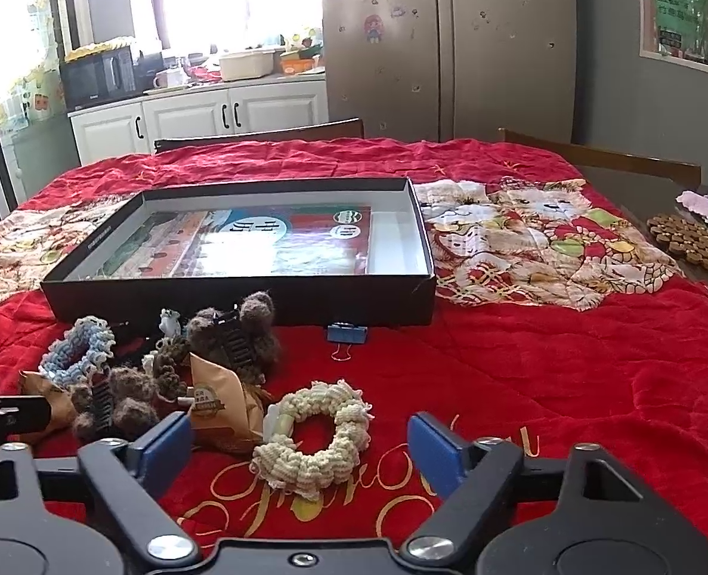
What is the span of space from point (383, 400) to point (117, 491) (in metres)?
0.203

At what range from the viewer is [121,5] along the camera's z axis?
1.847 meters

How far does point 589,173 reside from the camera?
2.427ft

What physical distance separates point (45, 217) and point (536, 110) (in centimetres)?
152.3

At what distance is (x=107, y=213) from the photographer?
530 mm

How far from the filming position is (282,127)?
1.860 m

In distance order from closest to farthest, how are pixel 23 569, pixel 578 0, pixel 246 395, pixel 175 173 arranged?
1. pixel 23 569
2. pixel 246 395
3. pixel 175 173
4. pixel 578 0

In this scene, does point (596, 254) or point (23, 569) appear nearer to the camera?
point (23, 569)

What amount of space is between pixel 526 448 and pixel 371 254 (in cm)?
22.5

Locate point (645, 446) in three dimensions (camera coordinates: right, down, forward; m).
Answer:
(0.176, 0.089, 0.210)

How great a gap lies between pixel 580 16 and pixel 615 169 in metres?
0.983

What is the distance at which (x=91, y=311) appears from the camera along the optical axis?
1.044 ft

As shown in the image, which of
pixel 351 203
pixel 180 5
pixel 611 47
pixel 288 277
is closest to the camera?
pixel 288 277

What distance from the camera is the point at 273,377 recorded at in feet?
0.897

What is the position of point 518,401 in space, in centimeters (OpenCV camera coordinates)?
(10.0, 6.7, 24.9)

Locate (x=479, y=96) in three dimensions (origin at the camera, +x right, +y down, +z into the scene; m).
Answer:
(0.454, -0.668, 1.419)

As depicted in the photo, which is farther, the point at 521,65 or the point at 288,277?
the point at 521,65

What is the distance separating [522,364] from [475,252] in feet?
0.473

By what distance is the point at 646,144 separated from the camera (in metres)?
1.070

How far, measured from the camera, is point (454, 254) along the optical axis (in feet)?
1.318

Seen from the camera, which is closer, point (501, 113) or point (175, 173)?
point (175, 173)

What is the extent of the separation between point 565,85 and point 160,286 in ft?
5.208

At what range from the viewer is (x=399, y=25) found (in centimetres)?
131.1
